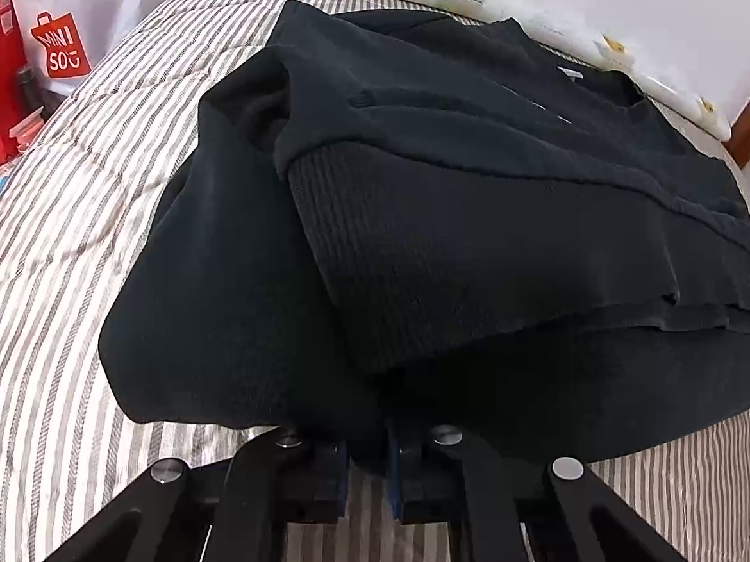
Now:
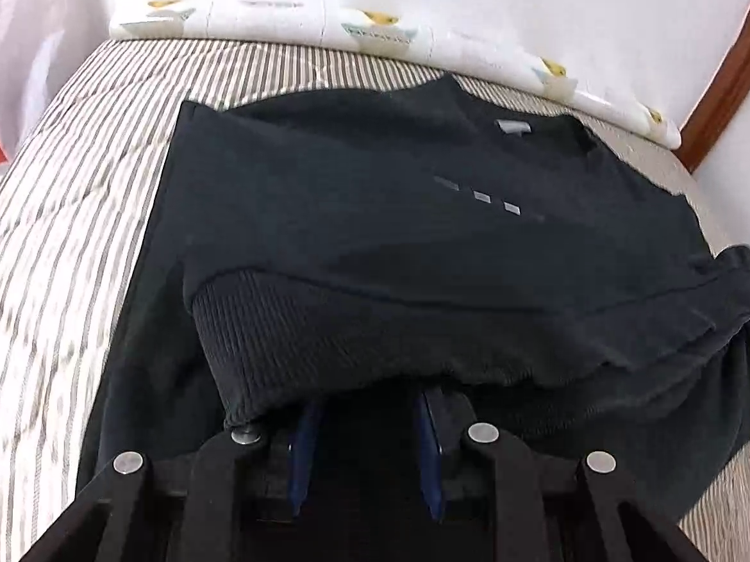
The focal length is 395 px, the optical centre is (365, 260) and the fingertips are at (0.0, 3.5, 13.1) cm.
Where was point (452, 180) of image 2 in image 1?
[517, 92]
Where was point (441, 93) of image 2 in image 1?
[508, 32]
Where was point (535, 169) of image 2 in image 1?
[587, 107]
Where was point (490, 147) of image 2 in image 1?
[548, 83]
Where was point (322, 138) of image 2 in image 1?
[409, 44]
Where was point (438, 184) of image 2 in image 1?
[506, 90]
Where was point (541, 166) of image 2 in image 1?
[592, 106]
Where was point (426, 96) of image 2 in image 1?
[495, 32]
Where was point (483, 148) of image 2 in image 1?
[542, 81]
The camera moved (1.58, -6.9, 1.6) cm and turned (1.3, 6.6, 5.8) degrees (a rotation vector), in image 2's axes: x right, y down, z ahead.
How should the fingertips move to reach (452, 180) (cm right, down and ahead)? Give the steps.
Match in image 1: (517, 92)
Lens distortion: too large to triangulate
Estimated depth ≈ 24.8 cm
Right of the camera ≈ 5.7 cm
Down from the camera ≈ -5.2 cm
From the fingertips = (right, down, depth) - fingertips = (5.7, -5.2, 24.8) - (0.0, 3.5, 13.1) = (5.7, -8.7, 11.7) cm
Is that point where the fingertips would close? no
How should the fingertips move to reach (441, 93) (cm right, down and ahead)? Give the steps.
Match in image 1: (508, 32)
Lens distortion: too large to triangulate
Estimated depth ≈ 31.1 cm
Right of the camera ≈ 6.5 cm
Down from the camera ≈ -14.2 cm
From the fingertips = (right, down, depth) - fingertips = (6.5, -14.2, 31.1) - (0.0, 3.5, 13.1) = (6.5, -17.7, 18.0) cm
Is that point where the fingertips would close? no
